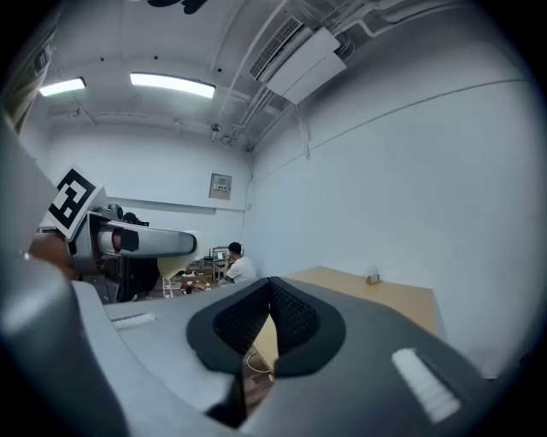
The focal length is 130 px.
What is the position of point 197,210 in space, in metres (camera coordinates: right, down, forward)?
(-1.374, -0.101, 2.136)

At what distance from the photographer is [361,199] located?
36.13 inches

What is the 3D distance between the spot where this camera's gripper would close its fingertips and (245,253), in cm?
264.0

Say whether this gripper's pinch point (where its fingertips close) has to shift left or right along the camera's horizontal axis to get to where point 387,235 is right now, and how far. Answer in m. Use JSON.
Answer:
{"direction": "right", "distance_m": 0.820}

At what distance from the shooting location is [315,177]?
1.316 meters

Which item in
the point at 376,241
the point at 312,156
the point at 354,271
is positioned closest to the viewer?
the point at 376,241

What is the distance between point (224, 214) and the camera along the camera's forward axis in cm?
238.8

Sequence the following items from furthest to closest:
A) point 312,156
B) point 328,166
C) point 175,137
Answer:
point 175,137 > point 312,156 > point 328,166

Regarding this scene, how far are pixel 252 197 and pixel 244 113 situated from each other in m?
1.478

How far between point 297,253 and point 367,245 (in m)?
0.768

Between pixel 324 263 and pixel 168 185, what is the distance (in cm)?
256.4

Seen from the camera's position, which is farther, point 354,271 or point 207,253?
point 207,253

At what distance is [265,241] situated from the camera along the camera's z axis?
6.614 ft

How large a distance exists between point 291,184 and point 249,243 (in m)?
1.436

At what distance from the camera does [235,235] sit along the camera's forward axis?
251.1 centimetres

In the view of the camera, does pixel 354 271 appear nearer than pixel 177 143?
Yes

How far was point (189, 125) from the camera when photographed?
176.8cm

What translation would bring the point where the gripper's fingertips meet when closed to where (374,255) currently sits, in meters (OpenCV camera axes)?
(0.764, 0.244, 0.690)

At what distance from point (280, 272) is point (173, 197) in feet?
6.935

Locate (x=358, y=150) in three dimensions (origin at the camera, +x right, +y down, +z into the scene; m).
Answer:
(0.742, -0.569, 0.934)

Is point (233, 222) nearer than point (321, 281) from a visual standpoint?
No

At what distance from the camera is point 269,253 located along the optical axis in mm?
1899

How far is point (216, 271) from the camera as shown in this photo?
6.655 ft

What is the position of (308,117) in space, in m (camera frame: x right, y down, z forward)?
(0.468, -1.294, 1.419)

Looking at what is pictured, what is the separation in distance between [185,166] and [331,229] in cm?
247.1

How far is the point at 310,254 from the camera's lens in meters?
1.295

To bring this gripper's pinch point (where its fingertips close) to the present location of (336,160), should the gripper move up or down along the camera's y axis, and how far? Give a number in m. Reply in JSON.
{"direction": "up", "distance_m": 0.595}
